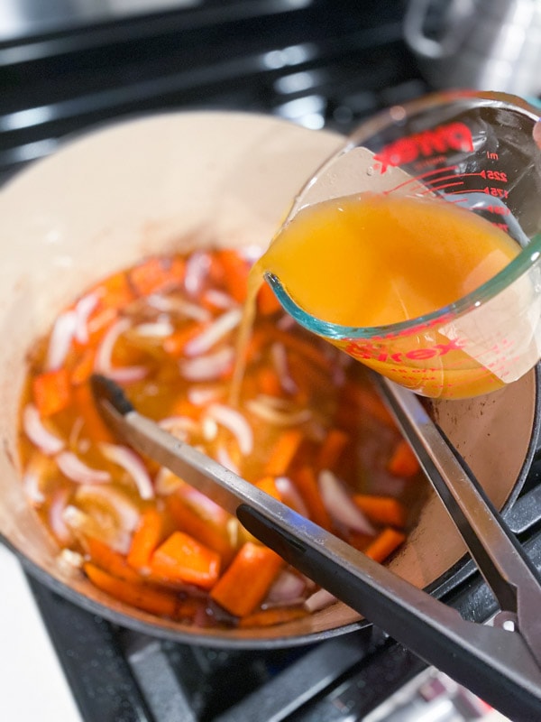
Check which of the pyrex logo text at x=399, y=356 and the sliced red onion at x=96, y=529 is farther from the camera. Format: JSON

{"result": "sliced red onion"}

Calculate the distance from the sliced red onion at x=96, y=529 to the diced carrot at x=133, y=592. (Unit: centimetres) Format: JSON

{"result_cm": 4.1}

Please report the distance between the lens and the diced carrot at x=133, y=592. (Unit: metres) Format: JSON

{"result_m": 0.379}

